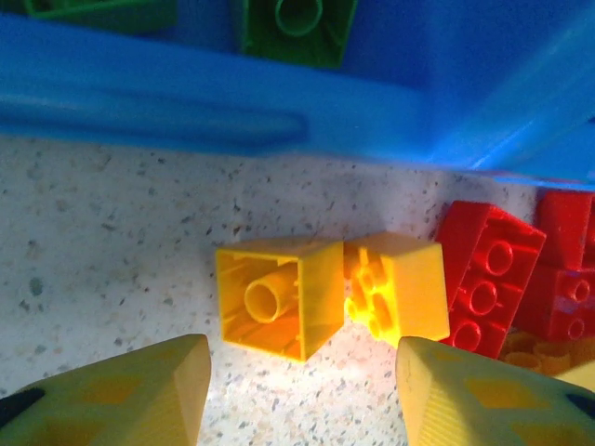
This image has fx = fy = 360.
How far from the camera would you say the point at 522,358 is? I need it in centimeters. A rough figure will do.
The point at 522,358 sits about 15 cm away.

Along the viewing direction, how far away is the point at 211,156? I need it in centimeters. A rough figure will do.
The depth is 12 cm.

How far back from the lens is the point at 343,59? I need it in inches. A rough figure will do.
Close to 4 in.

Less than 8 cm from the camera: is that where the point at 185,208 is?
No

